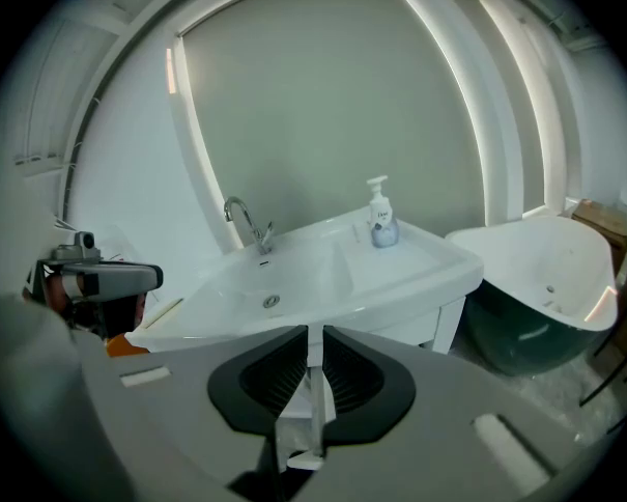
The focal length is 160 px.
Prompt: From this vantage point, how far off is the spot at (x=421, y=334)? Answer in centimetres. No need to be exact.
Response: 23 cm from the camera.

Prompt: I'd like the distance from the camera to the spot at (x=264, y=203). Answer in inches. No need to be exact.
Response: Maybe 30 in.

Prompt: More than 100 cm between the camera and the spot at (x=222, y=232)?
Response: nope

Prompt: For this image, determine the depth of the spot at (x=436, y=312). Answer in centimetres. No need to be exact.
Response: About 21 cm from the camera.

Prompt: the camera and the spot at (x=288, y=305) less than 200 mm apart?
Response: nope

